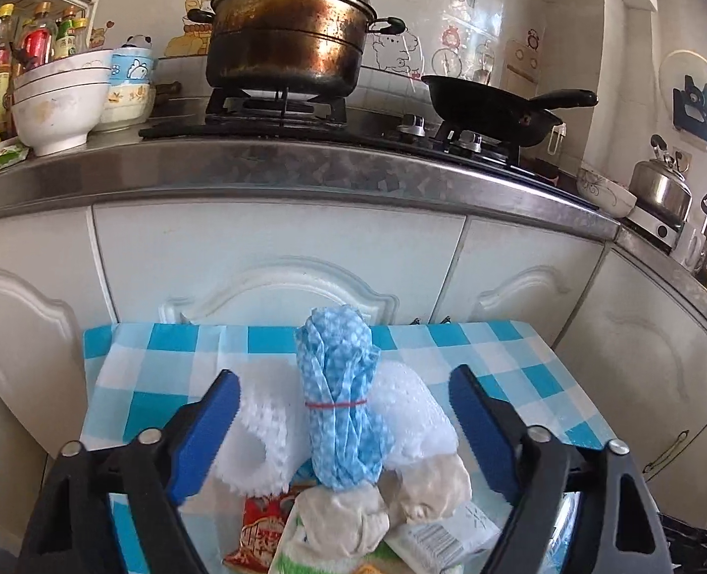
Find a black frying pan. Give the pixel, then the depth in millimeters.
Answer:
(495, 106), 446 millimeters

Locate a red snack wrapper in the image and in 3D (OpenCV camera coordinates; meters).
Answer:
[260, 530], at (-0.057, 0.154, 0.144)

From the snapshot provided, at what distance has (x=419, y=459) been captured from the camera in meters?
0.155

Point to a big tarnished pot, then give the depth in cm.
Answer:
(290, 30), 29.3 cm

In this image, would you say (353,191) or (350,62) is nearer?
(353,191)

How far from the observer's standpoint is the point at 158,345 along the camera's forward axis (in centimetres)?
27.5

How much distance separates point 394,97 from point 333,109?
0.345 metres

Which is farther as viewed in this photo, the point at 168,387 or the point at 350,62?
the point at 350,62

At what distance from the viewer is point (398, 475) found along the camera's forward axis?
0.487 ft

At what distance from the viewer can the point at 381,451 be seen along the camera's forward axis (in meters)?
0.146

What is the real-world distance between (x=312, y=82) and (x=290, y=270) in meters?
0.267

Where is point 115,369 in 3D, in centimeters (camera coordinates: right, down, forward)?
(-23.5, 8.2, 23.1)

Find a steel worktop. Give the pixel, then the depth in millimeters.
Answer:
(298, 171), 239 millimeters

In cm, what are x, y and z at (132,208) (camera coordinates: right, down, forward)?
(-20.6, -7.4, 22.9)

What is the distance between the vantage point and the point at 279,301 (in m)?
0.336

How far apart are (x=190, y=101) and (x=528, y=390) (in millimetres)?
863

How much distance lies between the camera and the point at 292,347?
323 mm

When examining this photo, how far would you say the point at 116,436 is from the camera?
0.584 ft

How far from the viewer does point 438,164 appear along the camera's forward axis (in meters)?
0.272

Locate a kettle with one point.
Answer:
[659, 187]

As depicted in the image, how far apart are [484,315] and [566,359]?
33.5 centimetres

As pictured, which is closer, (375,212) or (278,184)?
(278,184)
